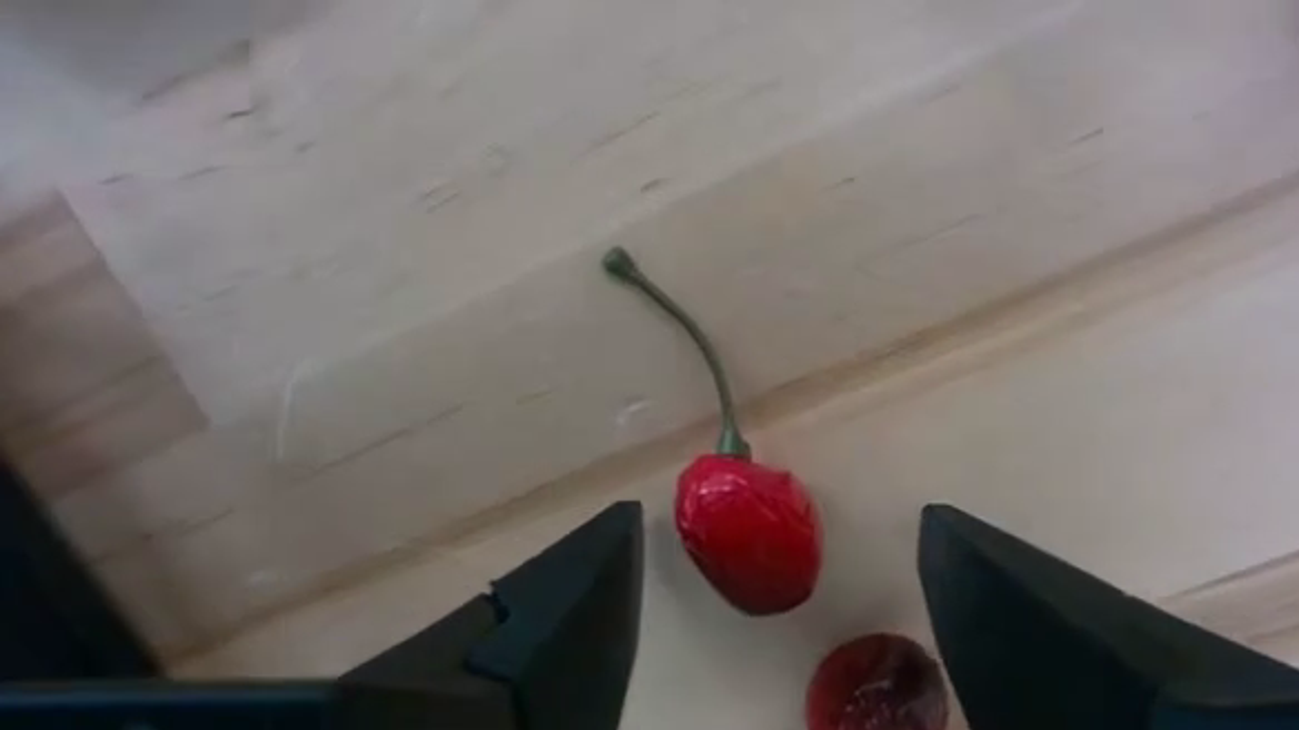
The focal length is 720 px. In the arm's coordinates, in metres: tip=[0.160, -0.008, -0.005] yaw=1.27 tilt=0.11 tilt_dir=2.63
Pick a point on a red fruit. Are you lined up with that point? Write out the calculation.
Red fruit: at (877, 697)
Where the gripper would land: (784, 532)
Gap right in the image ≈ 0.013 m
Gap up in the image ≈ -0.023 m
Image right, in the arm's axes = (cos(yaw), sin(yaw)) = (cos(1.27), sin(1.27)) = (0.296, 0.955)
Image up, in the arm's axes = (-sin(yaw), cos(yaw)) = (-0.955, 0.296)
Move = gap right × image right + gap up × image up = 0.013 × (0.296, 0.955) + (-0.023) × (-0.955, 0.296) = (0.026, 0.006) m
New position = tip + move = (0.160, -0.008) + (0.026, 0.006) = (0.186, -0.002) m
Distance to move = √(0.026² + 0.006²) = 0.027 m
Lined up (within 0.02 m)? 0.027 ≥ 0.02, so no
